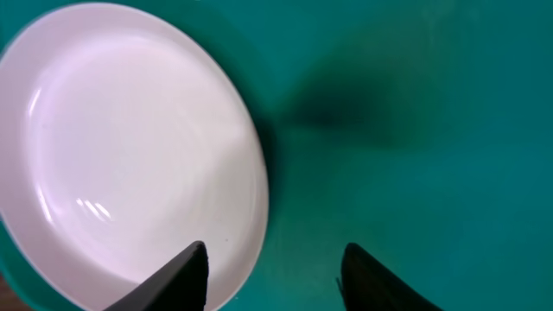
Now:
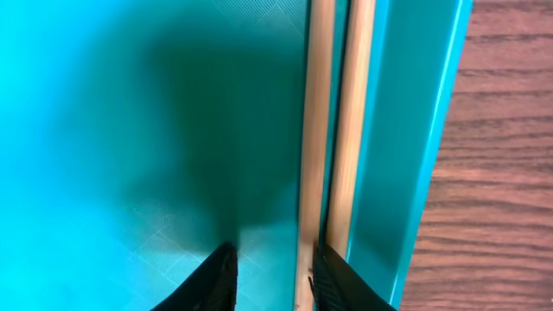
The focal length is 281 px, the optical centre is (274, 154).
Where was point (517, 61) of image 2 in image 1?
out of view
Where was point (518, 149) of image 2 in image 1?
out of view
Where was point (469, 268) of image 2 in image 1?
out of view
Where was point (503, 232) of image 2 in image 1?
out of view
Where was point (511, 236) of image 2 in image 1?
out of view
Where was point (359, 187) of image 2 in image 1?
out of view
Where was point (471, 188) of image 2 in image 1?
out of view
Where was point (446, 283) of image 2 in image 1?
out of view
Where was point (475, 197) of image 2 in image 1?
out of view
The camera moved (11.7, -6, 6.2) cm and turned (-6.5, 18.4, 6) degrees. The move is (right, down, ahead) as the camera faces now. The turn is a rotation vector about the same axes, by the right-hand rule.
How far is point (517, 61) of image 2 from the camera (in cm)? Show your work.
Same point in image 1: out of view, so can't triangulate
Depth: about 9.2 cm
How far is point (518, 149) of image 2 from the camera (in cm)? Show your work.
Same point in image 1: out of view, so can't triangulate
Depth: about 10.2 cm
